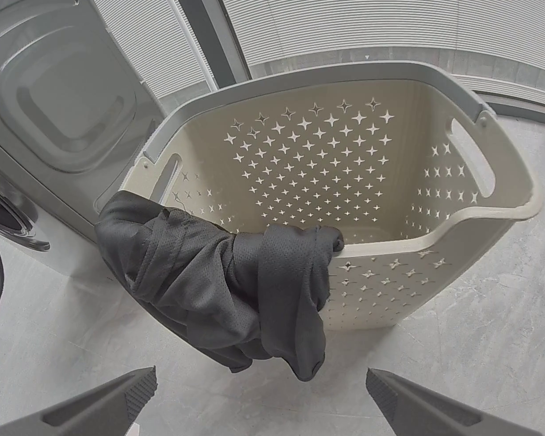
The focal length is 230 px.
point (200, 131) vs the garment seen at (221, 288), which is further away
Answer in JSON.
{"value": "point (200, 131)"}

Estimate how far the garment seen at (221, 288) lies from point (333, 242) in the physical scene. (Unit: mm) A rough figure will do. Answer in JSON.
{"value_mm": 82}

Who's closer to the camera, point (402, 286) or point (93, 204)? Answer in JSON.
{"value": "point (402, 286)"}

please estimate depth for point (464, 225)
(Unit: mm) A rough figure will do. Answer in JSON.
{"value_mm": 117}

